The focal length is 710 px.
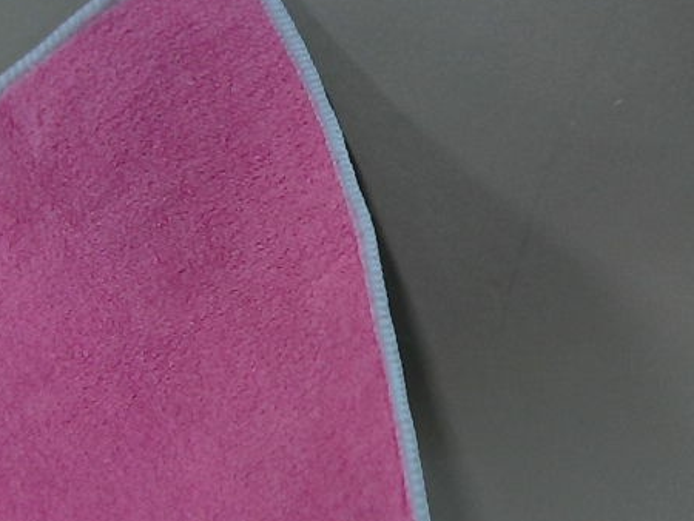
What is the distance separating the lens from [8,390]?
0.29 m

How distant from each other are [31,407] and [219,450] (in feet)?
0.28

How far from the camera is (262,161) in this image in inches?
9.93

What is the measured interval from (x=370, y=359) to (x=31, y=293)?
138mm

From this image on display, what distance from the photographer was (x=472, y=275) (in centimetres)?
24.0

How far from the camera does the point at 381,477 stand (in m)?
0.24

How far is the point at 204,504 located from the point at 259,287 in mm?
84

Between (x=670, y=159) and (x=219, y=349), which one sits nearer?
(x=670, y=159)

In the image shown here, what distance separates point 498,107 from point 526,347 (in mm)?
81

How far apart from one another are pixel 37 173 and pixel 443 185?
0.15m

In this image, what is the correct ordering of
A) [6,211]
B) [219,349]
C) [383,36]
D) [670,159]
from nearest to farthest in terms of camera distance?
[670,159], [383,36], [219,349], [6,211]

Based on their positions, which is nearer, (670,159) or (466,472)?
(670,159)

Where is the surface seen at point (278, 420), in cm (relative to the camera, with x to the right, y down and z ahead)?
(-2.4, 5.7, 25.5)

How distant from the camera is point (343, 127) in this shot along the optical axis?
24.6 centimetres

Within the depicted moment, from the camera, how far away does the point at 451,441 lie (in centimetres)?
24.9

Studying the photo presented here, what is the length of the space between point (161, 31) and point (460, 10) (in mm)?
106

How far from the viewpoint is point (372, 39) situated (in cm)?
24.0

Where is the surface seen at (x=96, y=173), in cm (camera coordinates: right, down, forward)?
(-9.3, -3.2, 27.1)

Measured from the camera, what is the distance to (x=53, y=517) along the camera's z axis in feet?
0.95

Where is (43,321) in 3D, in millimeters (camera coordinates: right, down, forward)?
(-117, 24, 283)

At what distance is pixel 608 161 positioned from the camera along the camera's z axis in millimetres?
223

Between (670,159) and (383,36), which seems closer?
(670,159)

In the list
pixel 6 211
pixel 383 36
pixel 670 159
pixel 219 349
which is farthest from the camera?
pixel 6 211
